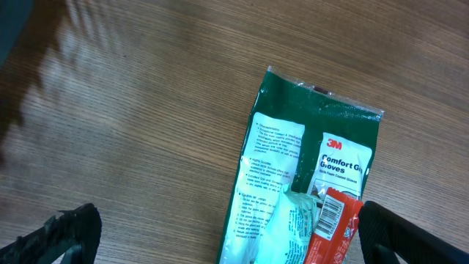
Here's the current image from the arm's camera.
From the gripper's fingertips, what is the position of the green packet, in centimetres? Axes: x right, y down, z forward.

[7.2, -1.8, 13.5]

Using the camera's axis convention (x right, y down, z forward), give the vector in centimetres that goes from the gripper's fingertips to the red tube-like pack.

[8.3, 4.0, 9.2]

